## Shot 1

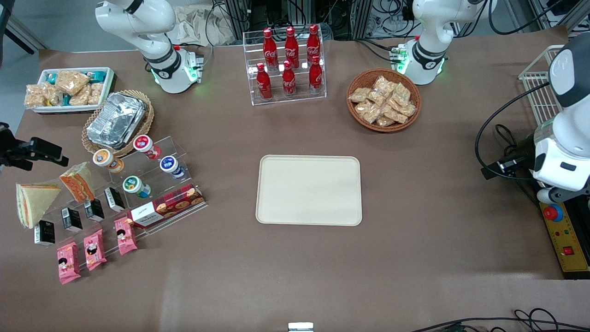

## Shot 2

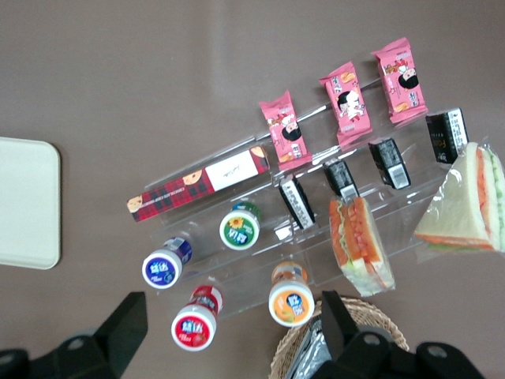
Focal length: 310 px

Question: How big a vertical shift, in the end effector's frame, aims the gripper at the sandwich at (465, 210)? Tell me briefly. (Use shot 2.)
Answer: Should be 0.7 centimeters up.

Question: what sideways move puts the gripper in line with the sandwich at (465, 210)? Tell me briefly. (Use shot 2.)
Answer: 24.3 centimeters to the right or so.

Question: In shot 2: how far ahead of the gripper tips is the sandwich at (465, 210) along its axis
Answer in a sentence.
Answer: I'd say 18.6 centimeters.

